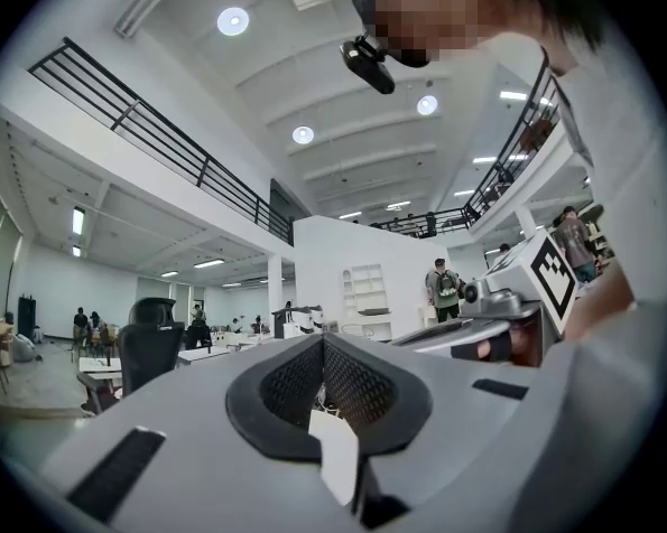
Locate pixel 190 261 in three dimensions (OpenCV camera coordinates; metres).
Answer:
(-4.048, -0.096, 3.860)

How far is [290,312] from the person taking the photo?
284.3 centimetres

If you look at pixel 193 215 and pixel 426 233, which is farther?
pixel 426 233

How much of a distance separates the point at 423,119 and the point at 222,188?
5.99 m

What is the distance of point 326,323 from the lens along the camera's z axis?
12.207 feet

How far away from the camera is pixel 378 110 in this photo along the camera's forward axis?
367.3 centimetres

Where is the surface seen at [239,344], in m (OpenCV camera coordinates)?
(-1.670, 1.428, 2.648)

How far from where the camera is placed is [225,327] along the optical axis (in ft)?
18.18

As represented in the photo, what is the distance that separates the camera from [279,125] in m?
3.80

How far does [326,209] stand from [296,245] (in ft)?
12.44

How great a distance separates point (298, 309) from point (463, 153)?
23.567 ft

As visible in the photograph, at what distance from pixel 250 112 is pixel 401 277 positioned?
5.65 m

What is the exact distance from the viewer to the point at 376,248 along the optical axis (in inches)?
161.46

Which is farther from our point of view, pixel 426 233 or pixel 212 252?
pixel 426 233

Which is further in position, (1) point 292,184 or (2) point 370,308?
(1) point 292,184

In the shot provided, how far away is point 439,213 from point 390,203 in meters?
2.67

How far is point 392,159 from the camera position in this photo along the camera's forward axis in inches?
210.54

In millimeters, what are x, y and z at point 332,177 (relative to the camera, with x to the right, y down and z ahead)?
(-15, -3401, 5945)

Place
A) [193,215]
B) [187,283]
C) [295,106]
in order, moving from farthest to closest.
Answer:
[187,283] → [295,106] → [193,215]

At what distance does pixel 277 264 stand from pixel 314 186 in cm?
408.0

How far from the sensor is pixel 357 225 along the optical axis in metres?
4.36

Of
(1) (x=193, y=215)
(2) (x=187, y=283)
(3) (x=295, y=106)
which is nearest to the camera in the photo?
(1) (x=193, y=215)

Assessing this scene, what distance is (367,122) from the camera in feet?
13.25
